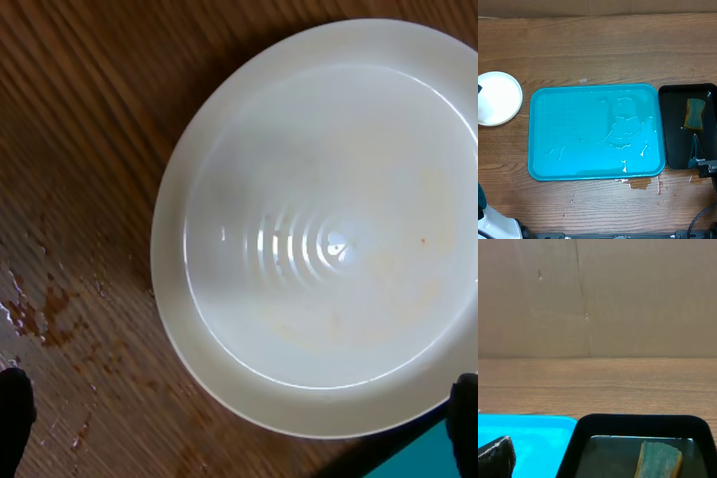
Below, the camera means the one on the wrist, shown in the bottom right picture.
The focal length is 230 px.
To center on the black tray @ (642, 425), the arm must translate right.
